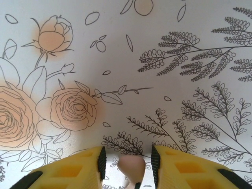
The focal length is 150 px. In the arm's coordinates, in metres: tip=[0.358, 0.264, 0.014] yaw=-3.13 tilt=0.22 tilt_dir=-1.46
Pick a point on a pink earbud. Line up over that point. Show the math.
Pink earbud: pixel (131, 166)
Spot straight below the gripper: (129, 152)
Error right in the image: about 0.002 m
Error up in the image: about -0.006 m
Image right, in the arm's axes = (cos(yaw), sin(yaw)) = (cos(-3.13), sin(-3.13)) = (-1.000, -0.012)
Image up, in the arm's axes = (-sin(yaw), cos(yaw)) = (0.012, -1.000)
Move = error right * image right + error up * image up = 0.002 * (-1.000, -0.012) + (-0.006) * (0.012, -1.000) = (-0.002, 0.006) m
Goal = tip + move = (0.358, 0.264) + (-0.002, 0.006) = (0.356, 0.270) m
Distance to move = sqrt((-0.002)^2 + 0.006^2) = 0.006 m
Lined up before moving (within 0.02 m)? 0.006 < 0.02, so yes
